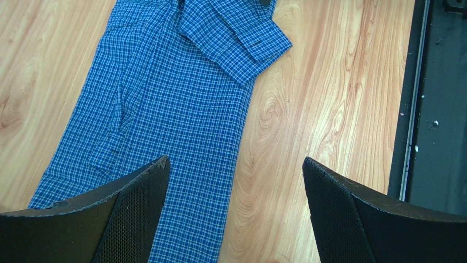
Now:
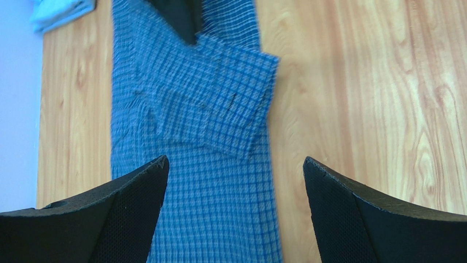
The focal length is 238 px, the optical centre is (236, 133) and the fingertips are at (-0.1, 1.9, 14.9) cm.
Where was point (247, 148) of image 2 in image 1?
[246, 79]
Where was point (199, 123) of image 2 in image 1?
[221, 44]
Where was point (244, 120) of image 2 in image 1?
[255, 59]
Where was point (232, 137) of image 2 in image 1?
[240, 67]
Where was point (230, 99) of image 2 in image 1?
[255, 41]
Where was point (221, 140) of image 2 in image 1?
[231, 65]
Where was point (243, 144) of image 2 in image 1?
[245, 75]
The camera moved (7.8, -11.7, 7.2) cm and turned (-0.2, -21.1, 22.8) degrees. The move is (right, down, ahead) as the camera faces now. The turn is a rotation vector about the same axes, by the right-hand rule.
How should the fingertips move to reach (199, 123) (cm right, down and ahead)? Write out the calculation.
Same point in image 1: (221, 44)
Lens distortion: small
Corrected for the turn = (221, 44) rotated by (0.2, 21.1, -22.8) degrees = (273, 37)
Shift in y = 37 - 123 = -86 px
Pixels from centre = 37 - 133 = -96 px
Depth = (focal length * move down - pixels from centre * move ahead) / shift = (238 * (-11.7) - (-96) * 7.2) / (-86) = (-2784.6 - (-691.2)) / (-86) = -2093.4 / (-86) = 24.3 cm
Right of the camera = (x - centre x) * depth / focal length = (199 - 236) * 24.3 / 238 = -3.8 cm
Down from the camera = (y - centre y) * depth / focal length = (123 - 133) * 24.3 / 238 = -1.0 cm
Offset = (right, down, depth) - fingertips = (-3.8, -1.0, 24.3) - (-0.1, 1.9, 14.9) = (-3.7, -2.9, 9.4) cm
If I closed now, would that point be between the fingertips? no
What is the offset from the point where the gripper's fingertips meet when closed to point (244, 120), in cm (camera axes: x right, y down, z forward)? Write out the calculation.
Same point in image 1: (255, 59)
Lens distortion: small
Corrected for the turn = (255, 59) rotated by (0.2, 21.1, -22.8) degrees = (313, 32)
Shift in y = 32 - 120 = -88 px
Pixels from centre = 32 - 133 = -101 px
Depth = (focal length * move down - pixels from centre * move ahead) / shift = (238 * (-11.7) - (-101) * 7.2) / (-88) = (-2784.6 - (-727.2)) / (-88) = -2057.4 / (-88) = 23.4 cm
Right of the camera = (x - centre x) * depth / focal length = (244 - 236) * 23.4 / 238 = 0.8 cm
Down from the camera = (y - centre y) * depth / focal length = (120 - 133) * 23.4 / 238 = -1.3 cm
Offset = (right, down, depth) - fingertips = (0.8, -1.3, 23.4) - (-0.1, 1.9, 14.9) = (0.9, -3.2, 8.5) cm
If I closed now, would that point be between the fingertips? no
